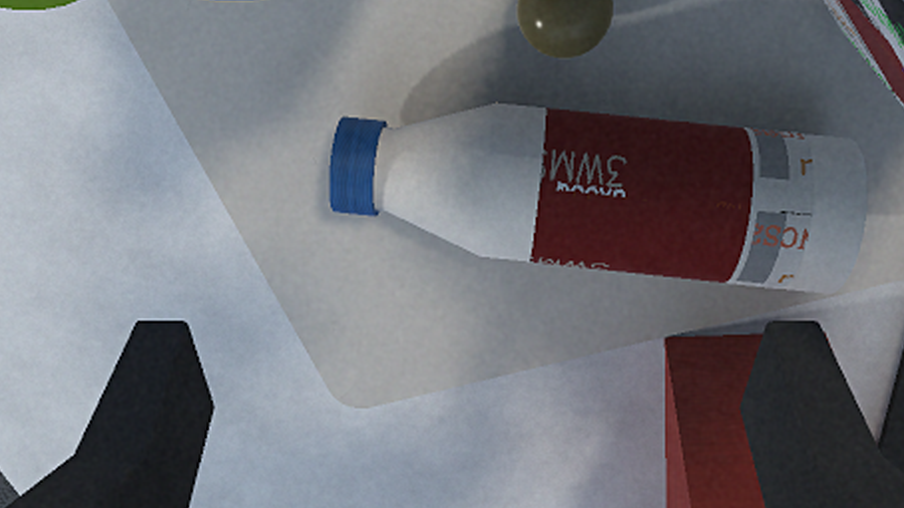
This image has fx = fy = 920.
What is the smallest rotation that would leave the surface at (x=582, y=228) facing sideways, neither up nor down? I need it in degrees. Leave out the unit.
90
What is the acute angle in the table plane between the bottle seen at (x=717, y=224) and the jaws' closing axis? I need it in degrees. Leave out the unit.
4
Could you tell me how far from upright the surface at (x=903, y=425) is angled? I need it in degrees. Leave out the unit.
90
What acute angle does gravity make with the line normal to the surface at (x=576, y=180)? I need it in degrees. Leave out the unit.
34
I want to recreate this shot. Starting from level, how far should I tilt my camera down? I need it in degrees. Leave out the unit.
58
